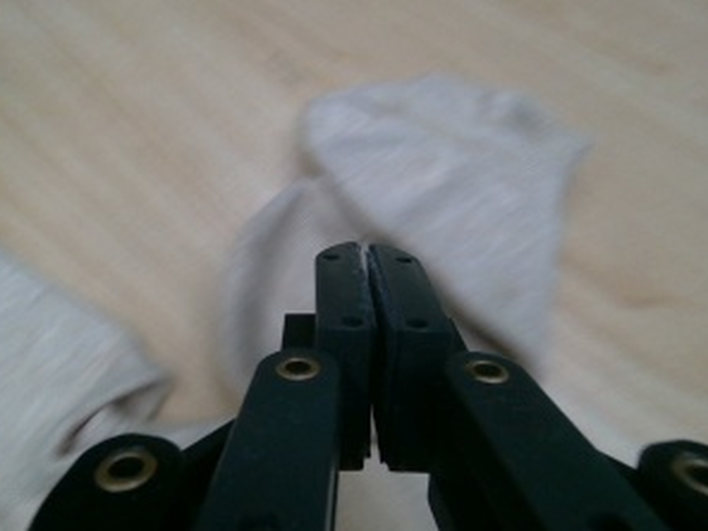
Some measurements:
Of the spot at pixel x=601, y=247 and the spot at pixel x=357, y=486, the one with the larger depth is the spot at pixel x=601, y=247.
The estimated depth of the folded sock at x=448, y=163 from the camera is sixteen centimetres.
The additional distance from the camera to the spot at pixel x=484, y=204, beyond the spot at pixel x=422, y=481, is three centimetres.
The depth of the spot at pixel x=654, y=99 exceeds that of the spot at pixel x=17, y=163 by five centimetres.
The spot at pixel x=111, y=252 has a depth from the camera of fourteen centimetres.
